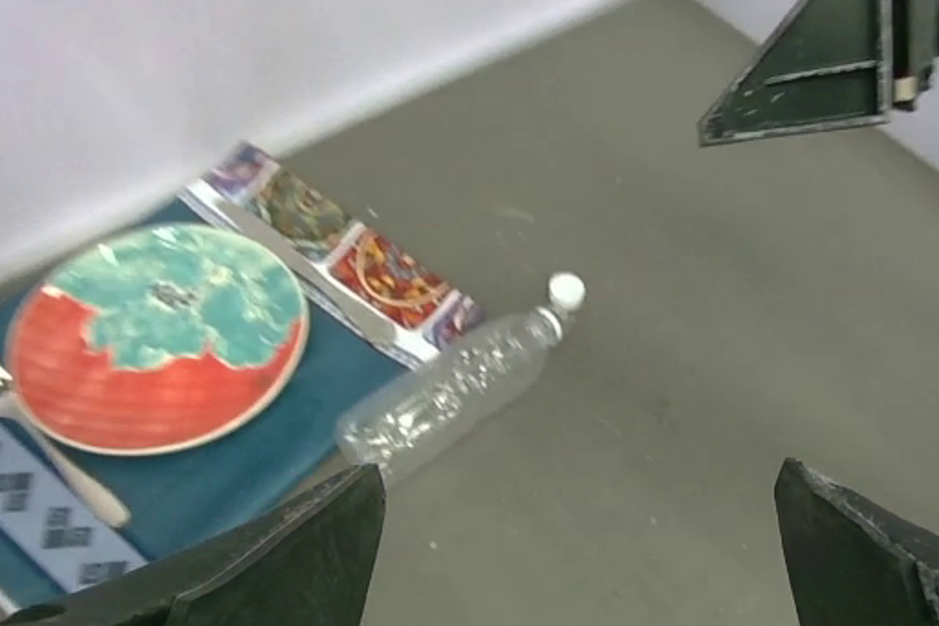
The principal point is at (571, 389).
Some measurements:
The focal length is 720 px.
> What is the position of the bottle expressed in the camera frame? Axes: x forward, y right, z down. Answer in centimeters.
[52.2, -12.4, 2.7]
